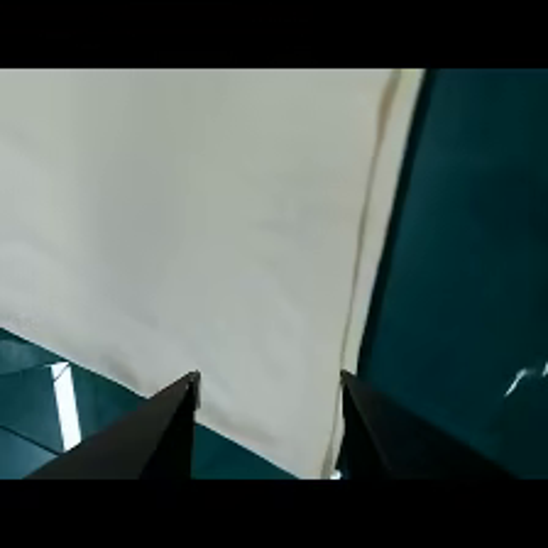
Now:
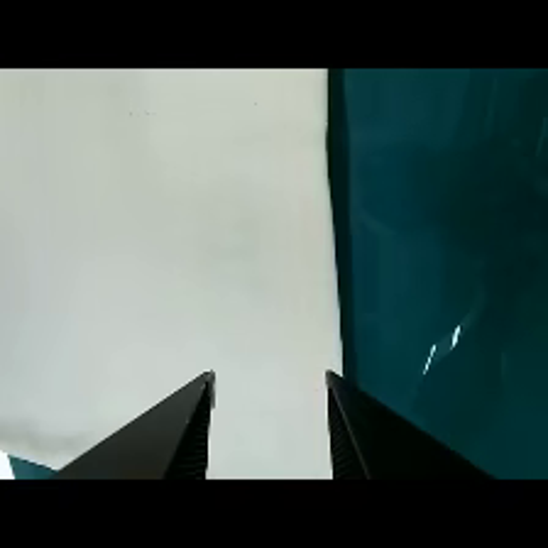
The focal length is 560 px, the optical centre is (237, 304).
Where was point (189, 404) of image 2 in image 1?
on the gripper
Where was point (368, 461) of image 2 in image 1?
on the gripper
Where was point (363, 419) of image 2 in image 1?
on the gripper
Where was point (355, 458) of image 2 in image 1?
on the gripper
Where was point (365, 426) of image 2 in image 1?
on the gripper
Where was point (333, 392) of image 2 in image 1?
on the gripper
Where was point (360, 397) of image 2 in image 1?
on the gripper
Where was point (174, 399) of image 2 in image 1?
on the gripper
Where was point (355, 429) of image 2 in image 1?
on the gripper
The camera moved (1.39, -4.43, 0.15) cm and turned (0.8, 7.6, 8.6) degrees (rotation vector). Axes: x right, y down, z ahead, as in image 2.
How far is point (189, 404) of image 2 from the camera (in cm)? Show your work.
In image 1: it moves with the camera, so can't triangulate
Depth ≈ 14.0 cm
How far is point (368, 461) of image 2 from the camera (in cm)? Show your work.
In image 1: it moves with the camera, so can't triangulate
Depth ≈ 11.8 cm
